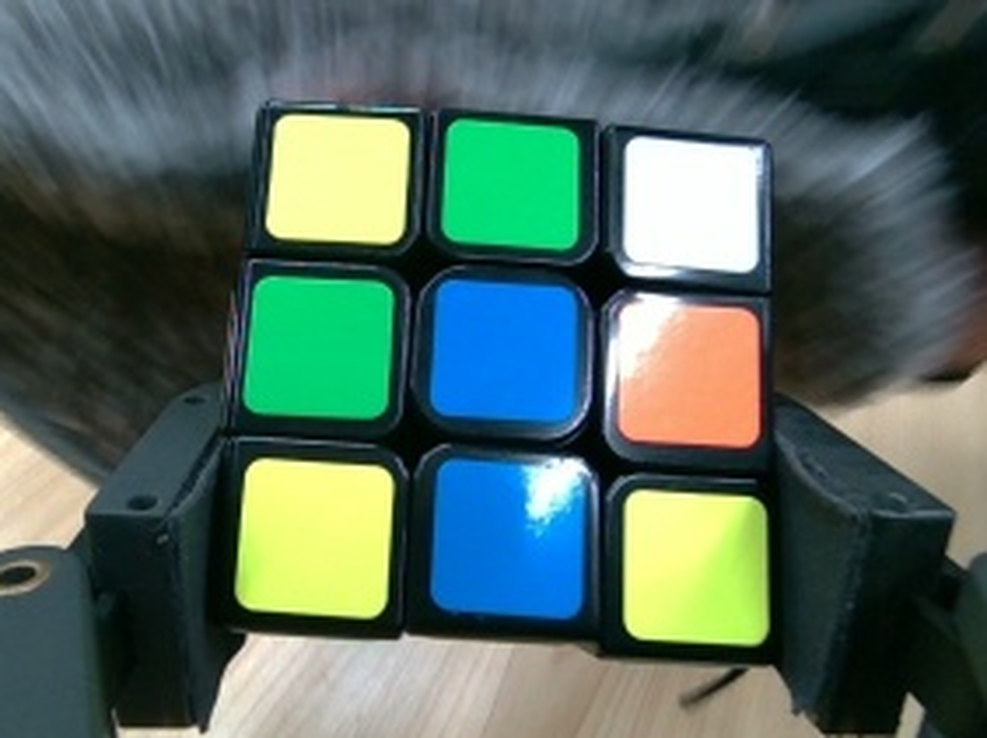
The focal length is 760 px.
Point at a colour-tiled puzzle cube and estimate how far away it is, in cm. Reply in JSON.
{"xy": [495, 480], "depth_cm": 8.7}
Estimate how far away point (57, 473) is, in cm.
26.0
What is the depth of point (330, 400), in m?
0.089
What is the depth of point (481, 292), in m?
0.090
